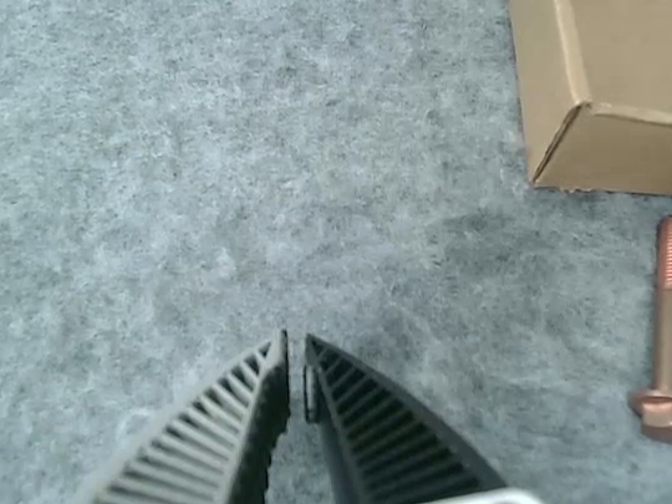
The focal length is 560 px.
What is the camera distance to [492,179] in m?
0.180

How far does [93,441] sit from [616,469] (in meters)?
0.139

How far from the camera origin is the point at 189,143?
0.184 metres

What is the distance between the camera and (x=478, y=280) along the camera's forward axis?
16.6 centimetres

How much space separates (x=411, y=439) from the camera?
9.3cm

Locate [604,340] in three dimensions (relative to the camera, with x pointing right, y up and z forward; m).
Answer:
(0.077, -0.025, 0.159)

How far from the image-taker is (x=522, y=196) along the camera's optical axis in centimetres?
17.8

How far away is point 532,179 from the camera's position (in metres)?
0.180

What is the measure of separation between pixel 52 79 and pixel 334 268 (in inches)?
4.63

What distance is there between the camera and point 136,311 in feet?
0.538

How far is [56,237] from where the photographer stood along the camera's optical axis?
0.570 feet

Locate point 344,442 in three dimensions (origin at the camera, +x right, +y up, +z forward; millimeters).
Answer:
(1, -32, 94)

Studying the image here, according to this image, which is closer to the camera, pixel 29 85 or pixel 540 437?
pixel 540 437

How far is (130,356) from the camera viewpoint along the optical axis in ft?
0.523

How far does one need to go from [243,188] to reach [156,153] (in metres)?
0.031

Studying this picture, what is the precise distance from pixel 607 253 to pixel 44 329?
16.8cm

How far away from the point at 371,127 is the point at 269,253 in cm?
5.5

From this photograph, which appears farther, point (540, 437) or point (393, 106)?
point (393, 106)

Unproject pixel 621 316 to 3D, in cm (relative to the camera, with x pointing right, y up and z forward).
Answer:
(8.3, -1.9, 16.2)

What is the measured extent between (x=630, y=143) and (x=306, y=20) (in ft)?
0.377
